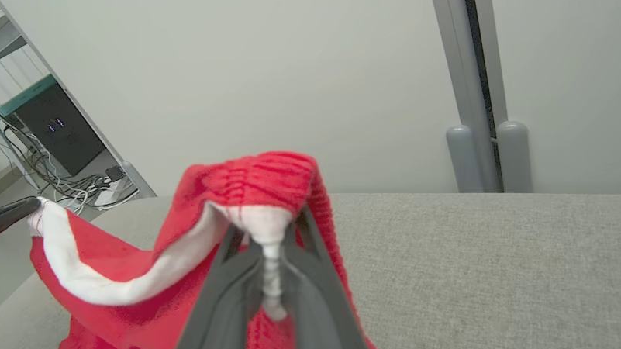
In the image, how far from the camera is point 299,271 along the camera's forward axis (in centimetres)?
7.5

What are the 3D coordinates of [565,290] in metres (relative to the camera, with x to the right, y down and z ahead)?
(0.148, 0.067, 0.245)

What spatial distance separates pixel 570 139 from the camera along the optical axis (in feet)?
1.817

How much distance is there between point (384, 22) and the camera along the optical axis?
539mm

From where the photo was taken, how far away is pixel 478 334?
24.0 cm

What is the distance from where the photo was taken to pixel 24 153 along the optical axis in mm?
1513

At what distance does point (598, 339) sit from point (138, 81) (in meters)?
0.872

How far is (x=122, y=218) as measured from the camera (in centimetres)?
57.8

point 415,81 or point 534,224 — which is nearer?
point 534,224

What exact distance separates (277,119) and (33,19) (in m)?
0.658

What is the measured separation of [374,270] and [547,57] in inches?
14.89

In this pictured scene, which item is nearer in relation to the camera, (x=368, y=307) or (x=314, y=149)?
(x=368, y=307)

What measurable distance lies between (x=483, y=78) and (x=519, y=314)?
0.395m

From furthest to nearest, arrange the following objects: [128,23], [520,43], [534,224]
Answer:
1. [128,23]
2. [520,43]
3. [534,224]

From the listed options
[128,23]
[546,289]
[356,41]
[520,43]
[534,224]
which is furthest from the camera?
[128,23]

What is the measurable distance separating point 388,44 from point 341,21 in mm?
77

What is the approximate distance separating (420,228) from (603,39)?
34.0 cm

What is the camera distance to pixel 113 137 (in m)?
1.025

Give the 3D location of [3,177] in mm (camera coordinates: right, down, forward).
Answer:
(-1615, 29, 1827)

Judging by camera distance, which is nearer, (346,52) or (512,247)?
(512,247)

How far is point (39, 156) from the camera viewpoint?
4.874 feet

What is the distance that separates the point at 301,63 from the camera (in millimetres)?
642

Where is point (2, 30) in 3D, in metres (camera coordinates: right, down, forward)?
(-0.877, -0.406, 0.945)
